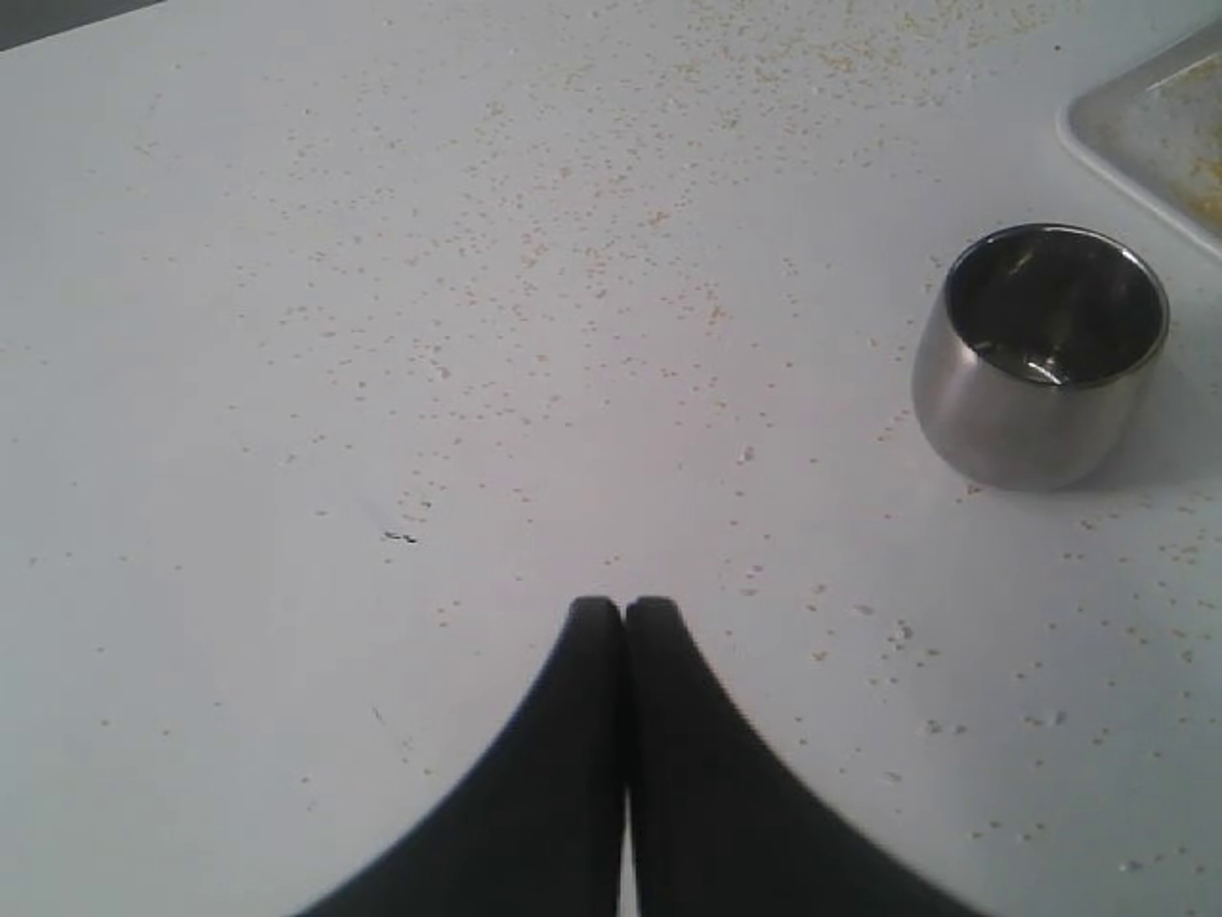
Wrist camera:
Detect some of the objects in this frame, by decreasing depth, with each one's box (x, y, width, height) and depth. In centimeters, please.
1. metal tray: [1058, 19, 164, 239], 42.7 cm
2. stainless steel cup: [913, 224, 256, 267], 34.7 cm

